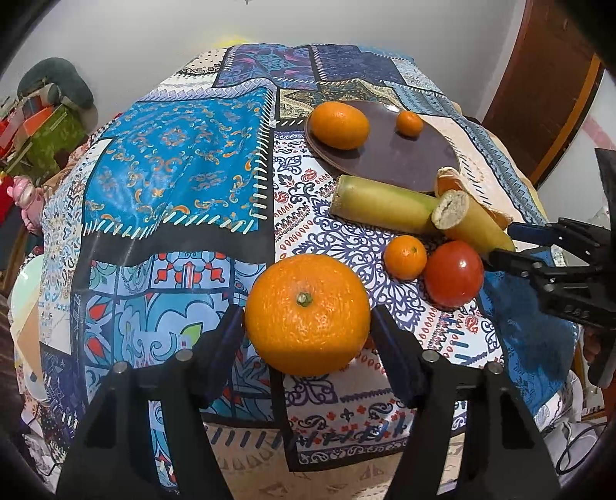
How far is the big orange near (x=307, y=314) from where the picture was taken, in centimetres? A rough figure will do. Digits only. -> 10
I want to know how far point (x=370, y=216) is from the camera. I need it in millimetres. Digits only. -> 181
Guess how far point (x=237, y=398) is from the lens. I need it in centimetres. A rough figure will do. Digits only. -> 11
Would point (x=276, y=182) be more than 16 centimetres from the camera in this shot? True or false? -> True
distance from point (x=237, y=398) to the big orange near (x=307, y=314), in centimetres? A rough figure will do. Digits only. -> 7
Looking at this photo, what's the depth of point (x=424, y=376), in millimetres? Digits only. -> 64
